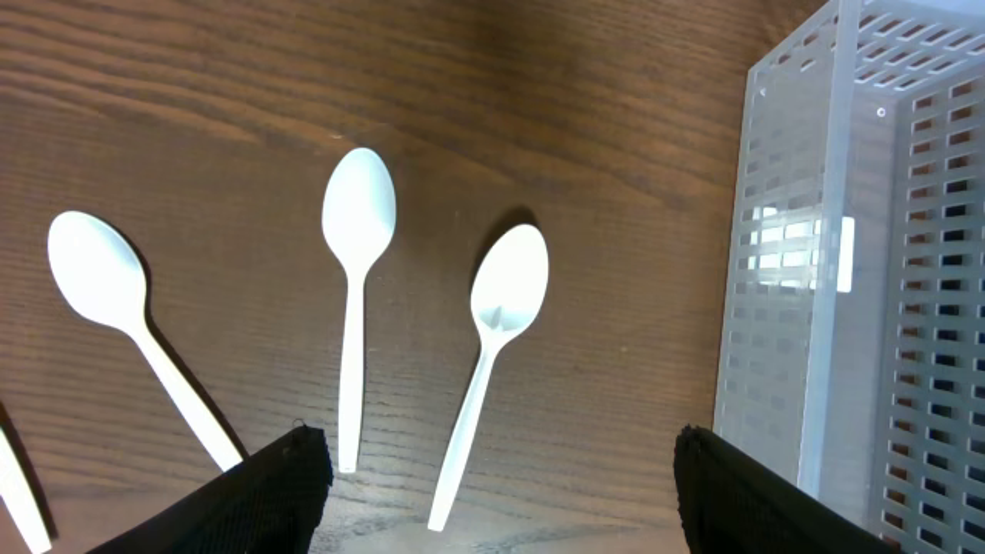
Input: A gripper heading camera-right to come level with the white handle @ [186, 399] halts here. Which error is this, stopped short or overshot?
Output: Overshot
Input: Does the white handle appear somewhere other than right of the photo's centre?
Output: Yes
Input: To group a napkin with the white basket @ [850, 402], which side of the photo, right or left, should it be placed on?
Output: Right
